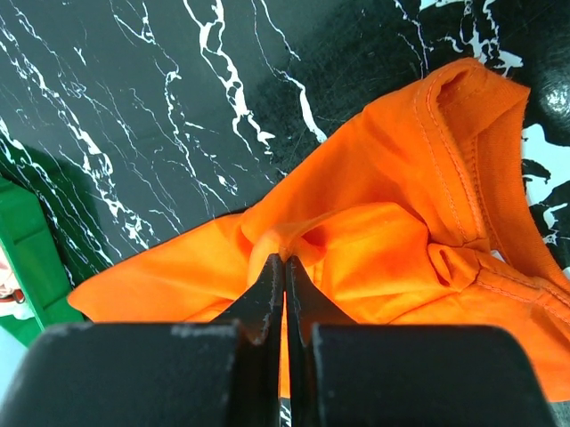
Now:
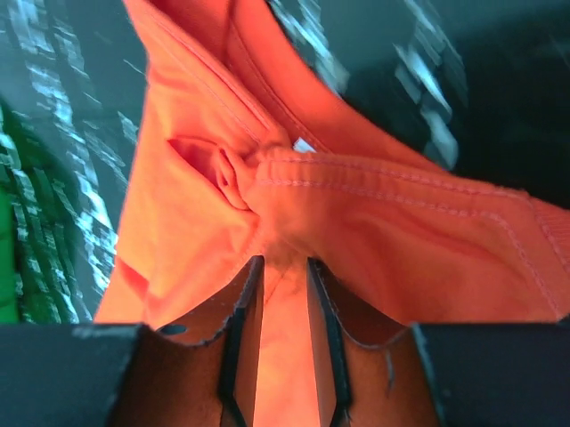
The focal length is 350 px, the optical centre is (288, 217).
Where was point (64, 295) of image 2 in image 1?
[98, 252]
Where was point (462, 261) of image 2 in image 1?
out of view
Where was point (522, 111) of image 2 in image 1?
out of view
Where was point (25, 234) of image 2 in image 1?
[56, 220]
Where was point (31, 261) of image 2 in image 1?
[69, 242]
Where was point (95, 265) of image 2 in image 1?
[105, 198]
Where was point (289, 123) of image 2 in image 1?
out of view
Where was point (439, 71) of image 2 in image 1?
out of view
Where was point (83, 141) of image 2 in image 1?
[59, 95]
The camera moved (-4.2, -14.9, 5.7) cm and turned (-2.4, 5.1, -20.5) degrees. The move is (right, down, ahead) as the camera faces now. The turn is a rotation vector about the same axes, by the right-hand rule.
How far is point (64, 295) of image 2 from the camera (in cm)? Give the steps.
Same point in image 1: (98, 252)
Lens distortion: small
Without the rotation = (98, 252) rotated by (2.4, -5.1, 20.5) degrees = (58, 161)
Shift in y = 161 − 295 = -134 px
Pixels from centre = 161 − 217 = -56 px
Depth = (focal length × move down − pixels from centre × move ahead) ÷ shift = (350 × (-14.9) − (-56) × 5.7) ÷ (-134) = (-5215 − (-319.2)) ÷ (-134) = -4895.8 ÷ (-134) = 36.5 cm
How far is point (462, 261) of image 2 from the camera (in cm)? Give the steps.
Same point in image 1: out of view, so can't triangulate
Depth ≈ 11.1 cm
